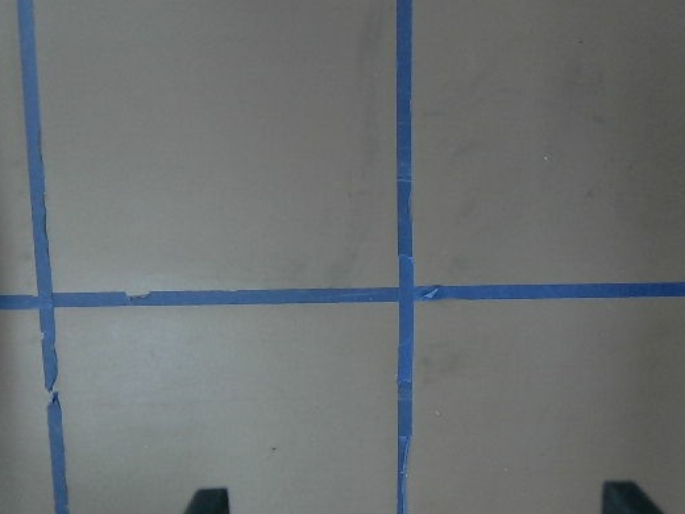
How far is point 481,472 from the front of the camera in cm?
42.9

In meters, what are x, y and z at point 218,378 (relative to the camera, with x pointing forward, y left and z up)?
(0.424, 0.086, -0.084)

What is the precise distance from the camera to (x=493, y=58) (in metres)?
0.397

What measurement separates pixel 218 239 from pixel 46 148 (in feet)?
0.408

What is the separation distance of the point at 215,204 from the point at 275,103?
7.7cm

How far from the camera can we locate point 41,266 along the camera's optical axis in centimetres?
41.7

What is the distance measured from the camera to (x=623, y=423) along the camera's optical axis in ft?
1.388

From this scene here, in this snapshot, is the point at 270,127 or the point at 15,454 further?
the point at 15,454

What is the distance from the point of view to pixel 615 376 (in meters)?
0.419

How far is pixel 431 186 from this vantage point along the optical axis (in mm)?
407

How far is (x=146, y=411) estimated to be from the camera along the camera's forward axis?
1.401ft

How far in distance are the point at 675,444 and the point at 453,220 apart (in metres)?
0.228

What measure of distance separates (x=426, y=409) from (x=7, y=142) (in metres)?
0.331

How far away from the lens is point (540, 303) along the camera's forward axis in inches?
16.32

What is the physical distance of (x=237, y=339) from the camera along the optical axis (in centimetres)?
42.0

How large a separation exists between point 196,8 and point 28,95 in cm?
12.3

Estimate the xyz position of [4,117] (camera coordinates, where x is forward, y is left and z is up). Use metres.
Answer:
(0.406, 0.218, 0.090)

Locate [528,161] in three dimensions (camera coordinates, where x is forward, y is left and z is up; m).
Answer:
(0.404, -0.124, 0.063)

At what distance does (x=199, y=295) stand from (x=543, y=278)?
0.234 metres
